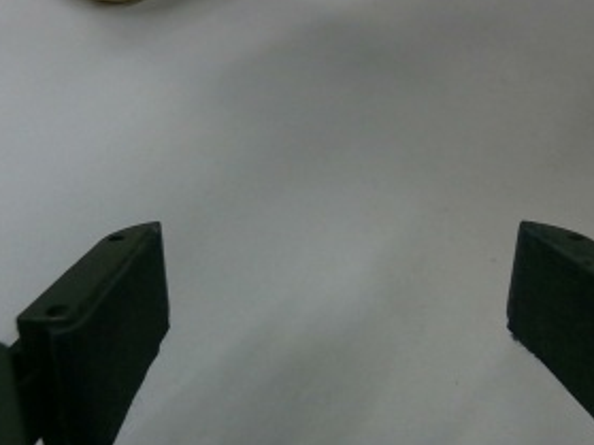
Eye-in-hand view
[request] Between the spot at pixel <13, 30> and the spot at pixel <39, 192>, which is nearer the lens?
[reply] The spot at pixel <39, 192>
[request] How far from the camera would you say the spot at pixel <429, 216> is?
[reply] Around 16.2 centimetres
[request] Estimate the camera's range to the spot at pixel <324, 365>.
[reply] Around 13.3 centimetres
